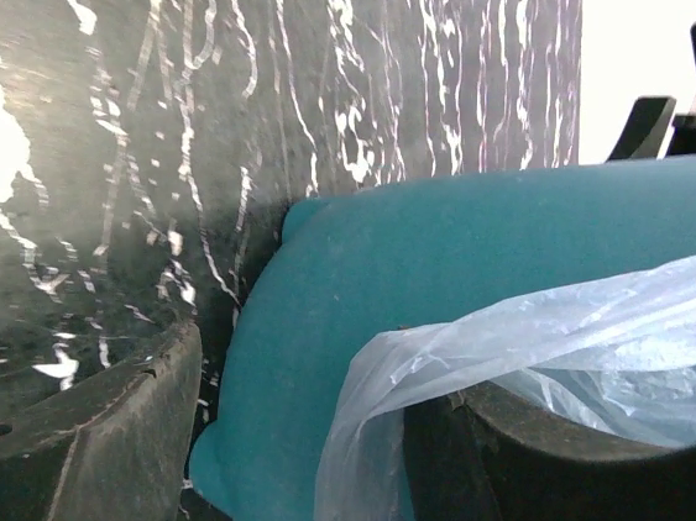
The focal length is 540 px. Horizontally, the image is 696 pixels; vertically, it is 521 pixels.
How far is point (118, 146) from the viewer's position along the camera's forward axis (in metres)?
0.180

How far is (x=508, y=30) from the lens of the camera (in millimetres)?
486

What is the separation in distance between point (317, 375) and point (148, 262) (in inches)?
3.07

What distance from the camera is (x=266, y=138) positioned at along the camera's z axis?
0.241 metres

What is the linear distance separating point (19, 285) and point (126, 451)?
0.328 feet

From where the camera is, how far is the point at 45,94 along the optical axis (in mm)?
158

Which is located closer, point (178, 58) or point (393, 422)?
point (393, 422)

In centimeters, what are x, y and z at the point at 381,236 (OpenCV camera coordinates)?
(1.1, -0.8, 17.9)

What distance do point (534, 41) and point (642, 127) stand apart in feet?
0.761

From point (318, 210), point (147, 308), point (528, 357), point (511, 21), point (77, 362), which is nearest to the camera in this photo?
point (528, 357)

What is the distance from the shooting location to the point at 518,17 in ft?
1.650

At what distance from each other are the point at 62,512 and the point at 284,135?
0.212m

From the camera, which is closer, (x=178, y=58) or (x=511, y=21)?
(x=178, y=58)

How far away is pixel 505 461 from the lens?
0.069 metres

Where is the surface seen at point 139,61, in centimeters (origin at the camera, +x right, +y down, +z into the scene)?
(-7.4, -7.1, 18.5)

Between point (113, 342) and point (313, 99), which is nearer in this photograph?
point (113, 342)

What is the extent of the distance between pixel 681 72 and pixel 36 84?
747 millimetres

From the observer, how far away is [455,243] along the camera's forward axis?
161 millimetres

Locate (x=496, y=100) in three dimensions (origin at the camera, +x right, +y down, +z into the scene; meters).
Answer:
(0.126, -0.137, 0.474)

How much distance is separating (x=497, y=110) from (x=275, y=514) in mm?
402

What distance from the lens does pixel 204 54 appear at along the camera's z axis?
0.209 metres

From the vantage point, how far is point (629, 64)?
0.707 m

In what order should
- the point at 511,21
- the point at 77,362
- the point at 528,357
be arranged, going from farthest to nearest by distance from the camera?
the point at 511,21 > the point at 77,362 > the point at 528,357
